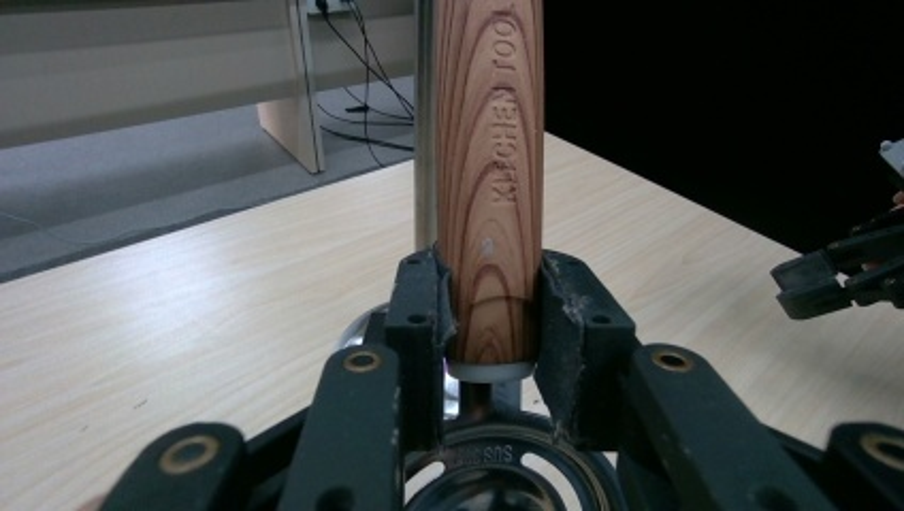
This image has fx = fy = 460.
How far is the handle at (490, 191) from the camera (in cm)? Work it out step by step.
True size ~ 2.4 cm
Edge pixels: (438, 191), (542, 191)
Size in pixels = 542 - 438 = 104 px
Distance from the camera = focal length * true size / size in pixels = 460 * 2.4 / 104 = 10.6 cm
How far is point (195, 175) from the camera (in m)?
1.877
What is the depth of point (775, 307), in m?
0.450
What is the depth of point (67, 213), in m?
1.624
